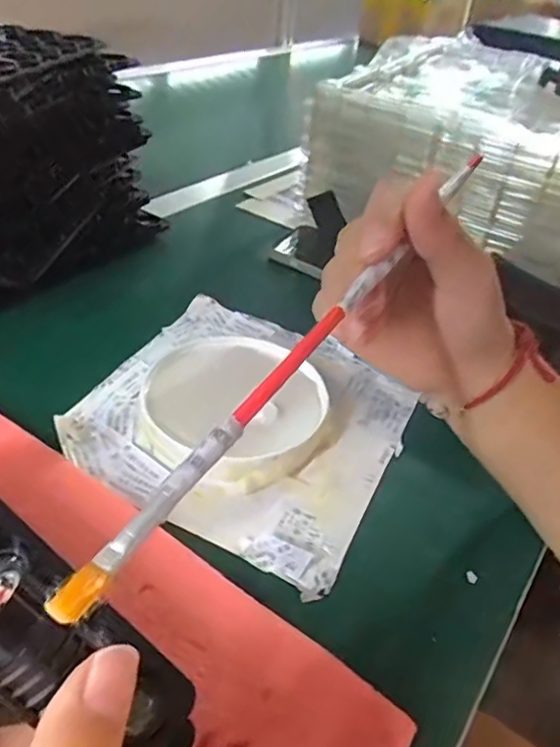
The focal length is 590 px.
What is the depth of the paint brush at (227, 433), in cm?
19.5
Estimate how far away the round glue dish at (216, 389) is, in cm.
38.6
